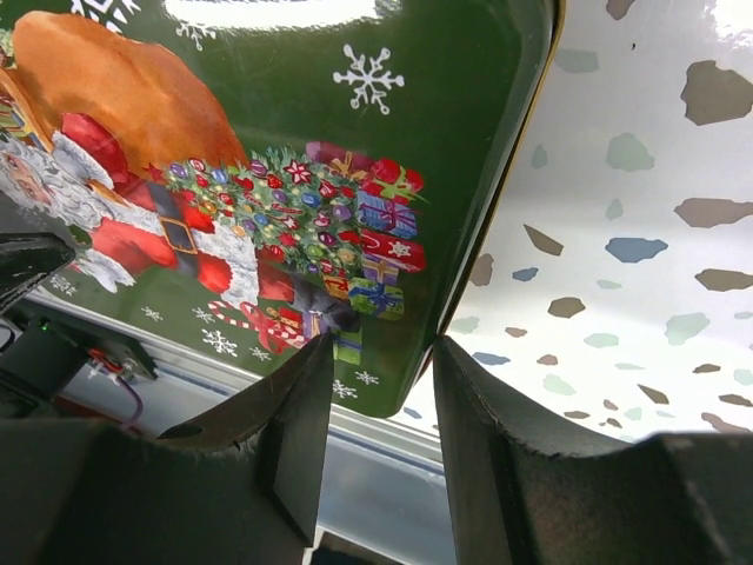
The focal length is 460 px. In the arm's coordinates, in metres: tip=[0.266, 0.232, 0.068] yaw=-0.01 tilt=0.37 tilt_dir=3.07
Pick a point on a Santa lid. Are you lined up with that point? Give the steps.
Santa lid: at (85, 146)
Going straight down, the gripper lands at: (381, 345)
Offset right in the picture ≈ -0.080 m
Offset up in the picture ≈ 0.058 m
Picture right, in the arm's axes = (cos(yaw), sin(yaw)) = (cos(-0.01), sin(-0.01)) = (1.000, -0.010)
Picture up, in the arm's axes = (-sin(yaw), cos(yaw)) = (0.010, 1.000)
Move = offset right × picture right + offset up × picture up = -0.080 × (1.000, -0.010) + 0.058 × (0.010, 1.000) = (-0.079, 0.059) m
Target = tip + move = (0.266, 0.232) + (-0.079, 0.059) = (0.187, 0.291) m
Distance to move = √((-0.079)² + 0.059²) = 0.099 m
Lined up (within 0.02 m)? 0.099 ≥ 0.02, so no
